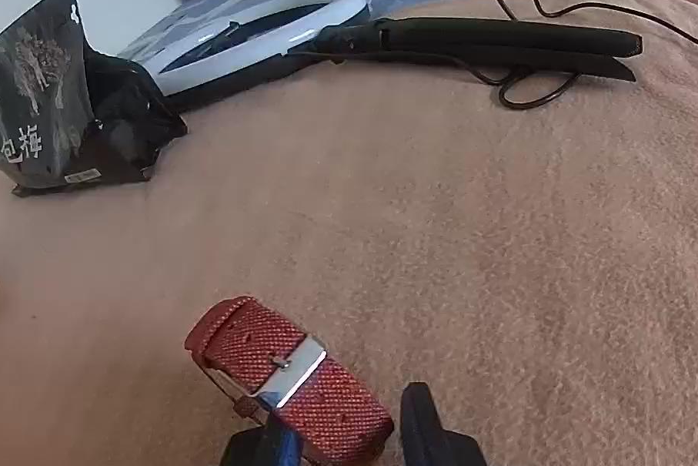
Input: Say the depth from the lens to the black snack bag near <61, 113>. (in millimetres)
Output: Approx. 292 mm
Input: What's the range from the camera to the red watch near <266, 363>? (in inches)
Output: Approx. 4.1 in
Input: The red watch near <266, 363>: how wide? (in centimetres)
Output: Approx. 2.0 cm
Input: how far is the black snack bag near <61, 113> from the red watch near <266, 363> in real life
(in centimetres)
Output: Approx. 30.0 cm
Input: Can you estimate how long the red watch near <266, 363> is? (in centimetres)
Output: Approx. 5.5 cm
